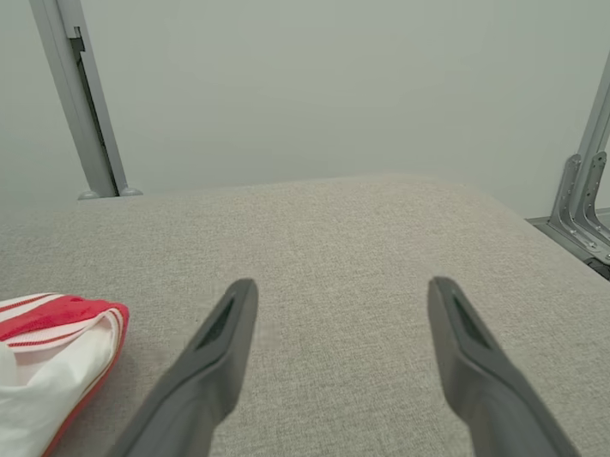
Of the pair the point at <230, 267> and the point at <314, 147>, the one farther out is the point at <314, 147>.
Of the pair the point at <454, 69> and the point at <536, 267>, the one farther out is the point at <454, 69>.
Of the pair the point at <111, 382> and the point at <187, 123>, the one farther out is the point at <187, 123>.
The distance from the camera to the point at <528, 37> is 0.812 meters.
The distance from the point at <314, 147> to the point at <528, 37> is 0.473 meters.
